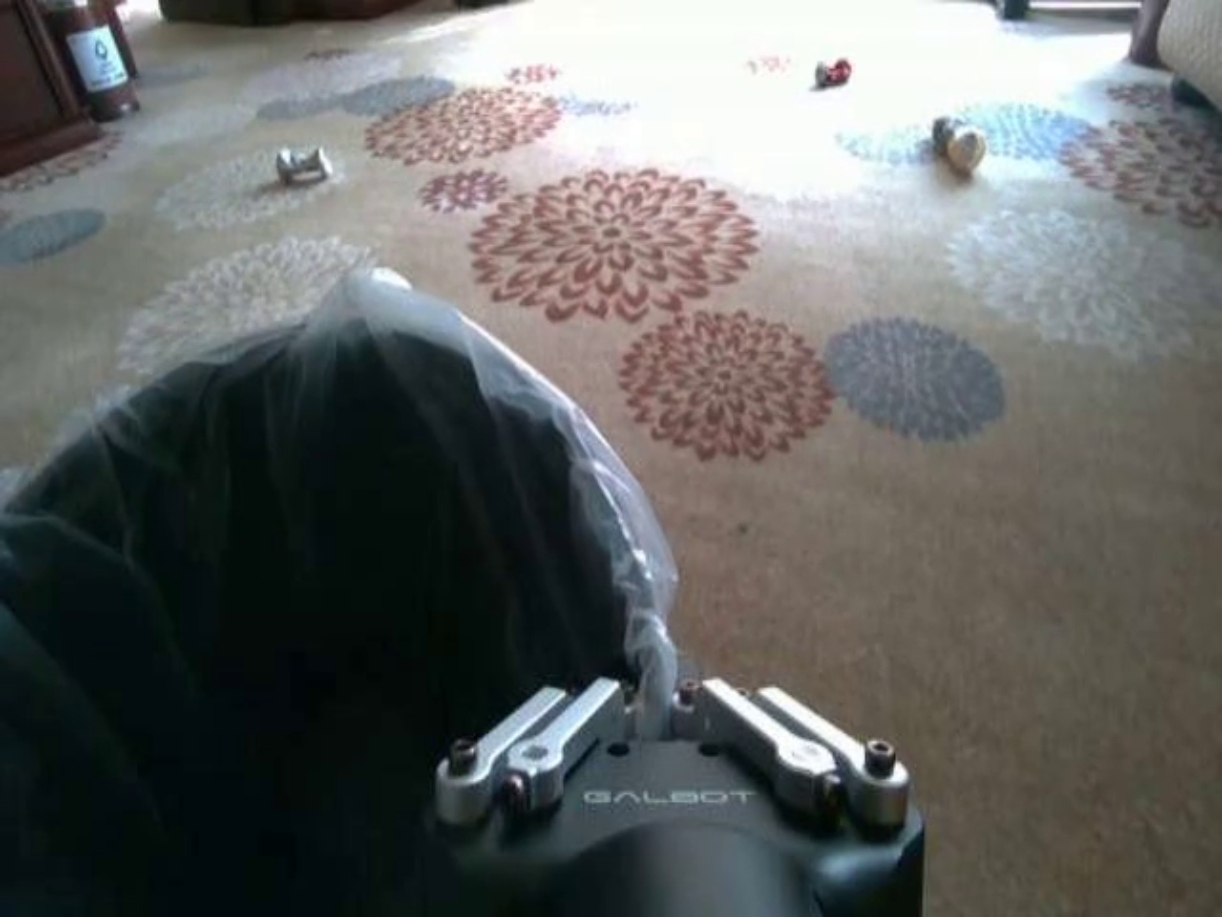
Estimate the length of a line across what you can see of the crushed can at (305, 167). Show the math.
Real size ≈ 12.9 cm
Edges: (275, 167), (331, 167)
Apparent size = 331 − 275 = 56 px
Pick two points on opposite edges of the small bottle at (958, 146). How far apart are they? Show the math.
Real size ≈ 12.3 cm
Edges: (933, 134), (982, 159)
Apparent size = √((982 − 933)² + (159 − 134)²) = 55 px
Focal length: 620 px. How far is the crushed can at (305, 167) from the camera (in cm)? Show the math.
Depth = focal length × real size / apparent size = 620 × 12.9 / 56 = 142.8 cm
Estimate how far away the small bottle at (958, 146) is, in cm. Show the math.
Depth = focal length × real size / apparent size = 620 × 12.3 / 55 = 138.7 cm
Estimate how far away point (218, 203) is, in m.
1.463
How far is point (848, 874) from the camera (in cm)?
10.5
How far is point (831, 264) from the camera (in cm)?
110.8
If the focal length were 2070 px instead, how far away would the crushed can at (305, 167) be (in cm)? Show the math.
Depth = focal length × real size / apparent size = 2070 × 12.9 / 56 = 476.8 cm
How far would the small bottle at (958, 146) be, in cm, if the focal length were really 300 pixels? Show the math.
Depth = focal length × real size / apparent size = 300 × 12.3 / 55 = 67.1 cm
